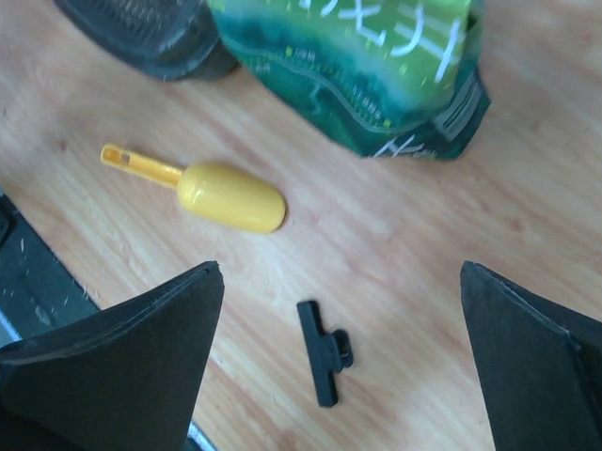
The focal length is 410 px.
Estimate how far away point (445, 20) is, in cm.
18.1
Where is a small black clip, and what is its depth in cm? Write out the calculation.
Pixel: (323, 352)
Edge pixels: (309, 355), (350, 346)
Span in the image = √((350 - 309)² + (355 - 346)²) = 42 px
Real span ≈ 4.1 cm
Distance = focal length × real span / span in the image = 410 × 4.1 / 42 = 40.0 cm
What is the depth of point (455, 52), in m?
0.195
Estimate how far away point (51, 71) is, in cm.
53.7
